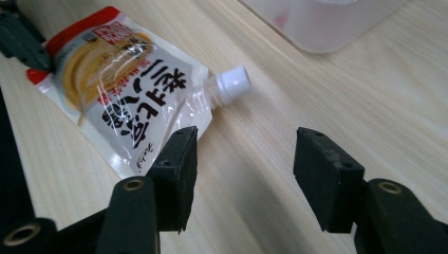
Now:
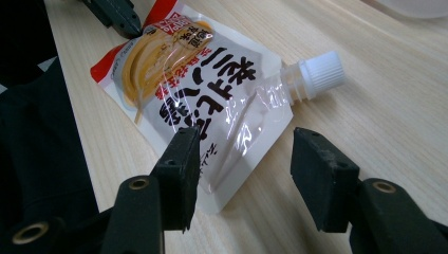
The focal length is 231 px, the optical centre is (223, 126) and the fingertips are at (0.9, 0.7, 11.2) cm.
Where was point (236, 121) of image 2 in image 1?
[168, 124]
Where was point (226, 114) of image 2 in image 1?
[161, 118]
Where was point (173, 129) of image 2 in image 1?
[115, 132]
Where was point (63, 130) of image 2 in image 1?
out of view
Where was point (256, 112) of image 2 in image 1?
[184, 116]
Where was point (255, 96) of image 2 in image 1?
[184, 103]
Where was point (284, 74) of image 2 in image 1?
[207, 84]
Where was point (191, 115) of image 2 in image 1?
[133, 120]
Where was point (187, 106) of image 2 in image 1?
[129, 111]
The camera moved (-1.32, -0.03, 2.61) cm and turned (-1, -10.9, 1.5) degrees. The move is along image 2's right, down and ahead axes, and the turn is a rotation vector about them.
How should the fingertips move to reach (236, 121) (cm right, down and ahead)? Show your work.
Match in image 1: (168, 124)
Lens distortion: small
Corrected for the turn = (168, 124) rotated by (1, 10.9, -1.5) degrees = (213, 121)
Shift in x = 213 - 236 = -23 px
Pixels from centre = 213 - 223 = -10 px
Depth = (focal length * move right - pixels from centre * move ahead) / shift = (231 * (-1.32) - (-10) * 2.61) / (-23) = (-304.92 - (-26.1)) / (-23) = -278.82 / (-23) = 12.1 cm
Right of the camera = (x - centre x) * depth / focal length = (236 - 223) * 12.1 / 231 = 0.7 cm
Down from the camera = (y - centre y) * depth / focal length = (121 - 126) * 12.1 / 231 = -0.3 cm
Offset = (right, down, depth) - fingertips = (0.7, -0.3, 12.1) - (0.9, 0.7, 11.2) = (-0.2, -1.0, 0.9) cm
If I closed now, would that point be between the fingertips? maybe
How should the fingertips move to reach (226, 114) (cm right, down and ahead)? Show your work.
Match in image 1: (161, 118)
Lens distortion: small
Corrected for the turn = (161, 118) rotated by (1, 10.9, -1.5) degrees = (206, 115)
Shift in x = 206 - 226 = -20 px
Pixels from centre = 206 - 223 = -17 px
Depth = (focal length * move right - pixels from centre * move ahead) / shift = (231 * (-1.32) - (-17) * 2.61) / (-20) = (-304.92 - (-44.37)) / (-20) = -260.55 / (-20) = 13.0 cm
Right of the camera = (x - centre x) * depth / focal length = (226 - 223) * 13.0 / 231 = 0.2 cm
Down from the camera = (y - centre y) * depth / focal length = (114 - 126) * 13.0 / 231 = -0.7 cm
Offset = (right, down, depth) - fingertips = (0.2, -0.7, 13.0) - (0.9, 0.7, 11.2) = (-0.7, -1.4, 1.8) cm
If I closed now, would that point be between the fingertips? no
